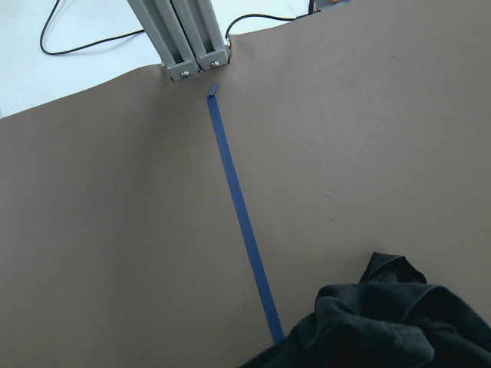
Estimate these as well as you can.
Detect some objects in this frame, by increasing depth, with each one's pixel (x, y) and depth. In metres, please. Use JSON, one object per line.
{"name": "dark cloth", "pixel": [392, 317], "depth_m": 0.232}
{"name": "blue tape strip", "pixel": [261, 280], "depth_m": 0.305}

